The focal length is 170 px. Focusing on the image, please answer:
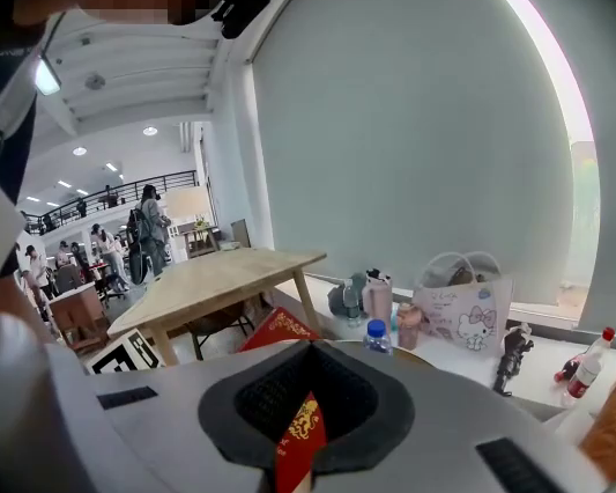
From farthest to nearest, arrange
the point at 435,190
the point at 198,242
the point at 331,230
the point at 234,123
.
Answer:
the point at 198,242 > the point at 234,123 > the point at 331,230 > the point at 435,190

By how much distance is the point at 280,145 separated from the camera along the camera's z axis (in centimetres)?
120.9

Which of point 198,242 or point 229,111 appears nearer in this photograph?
point 229,111

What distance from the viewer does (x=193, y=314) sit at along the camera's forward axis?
454 millimetres

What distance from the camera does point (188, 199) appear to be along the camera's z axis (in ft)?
12.469

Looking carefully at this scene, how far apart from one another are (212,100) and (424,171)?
105.86 inches

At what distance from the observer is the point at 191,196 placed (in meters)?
3.833

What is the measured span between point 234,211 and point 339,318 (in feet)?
5.727

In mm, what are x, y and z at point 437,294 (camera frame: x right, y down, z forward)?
(407, 149, 466)

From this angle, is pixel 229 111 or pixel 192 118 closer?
pixel 229 111

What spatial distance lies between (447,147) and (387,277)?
500 millimetres

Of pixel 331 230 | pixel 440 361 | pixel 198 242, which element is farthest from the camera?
pixel 198 242

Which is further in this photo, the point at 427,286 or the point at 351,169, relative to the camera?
the point at 351,169

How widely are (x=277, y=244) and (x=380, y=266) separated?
1078 millimetres

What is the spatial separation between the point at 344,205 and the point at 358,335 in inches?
24.83

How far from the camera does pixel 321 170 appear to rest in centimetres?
95.4

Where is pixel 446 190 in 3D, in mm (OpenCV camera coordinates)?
(478, -198, 500)

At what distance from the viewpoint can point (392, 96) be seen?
0.527 meters

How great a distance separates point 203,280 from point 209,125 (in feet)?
9.258

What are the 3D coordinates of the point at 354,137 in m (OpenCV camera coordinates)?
(0.211, -0.506, 0.726)

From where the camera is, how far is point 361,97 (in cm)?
62.6

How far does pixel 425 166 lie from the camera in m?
0.532

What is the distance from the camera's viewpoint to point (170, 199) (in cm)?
354.7
